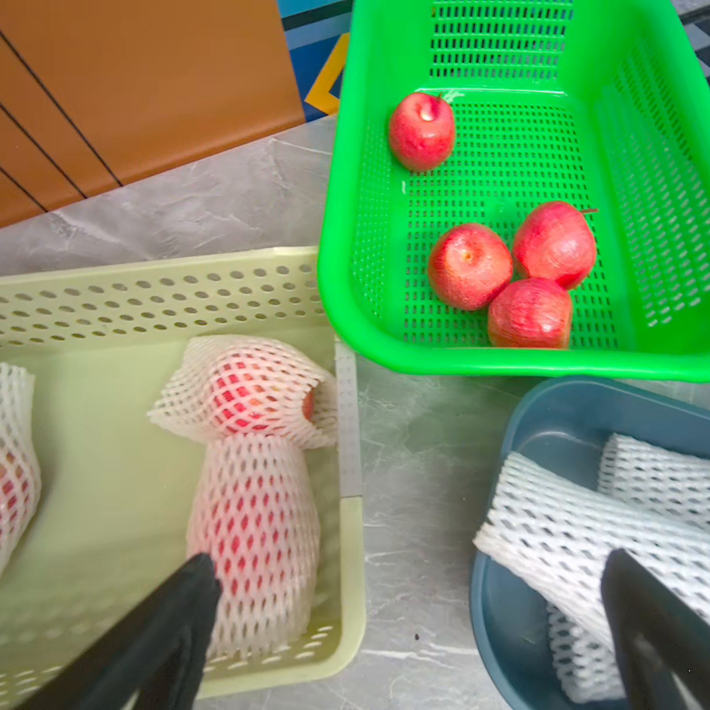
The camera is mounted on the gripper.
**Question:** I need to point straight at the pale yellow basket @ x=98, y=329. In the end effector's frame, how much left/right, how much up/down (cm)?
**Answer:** left by 22.8cm, down by 3.1cm

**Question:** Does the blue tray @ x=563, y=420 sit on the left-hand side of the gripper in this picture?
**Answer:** no

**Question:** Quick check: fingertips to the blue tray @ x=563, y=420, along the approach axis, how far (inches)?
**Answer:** 6.4in

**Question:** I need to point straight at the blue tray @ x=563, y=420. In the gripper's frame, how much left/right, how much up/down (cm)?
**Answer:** right by 10.6cm, down by 7.8cm

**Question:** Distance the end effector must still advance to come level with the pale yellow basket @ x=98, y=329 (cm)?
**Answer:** 20.3cm

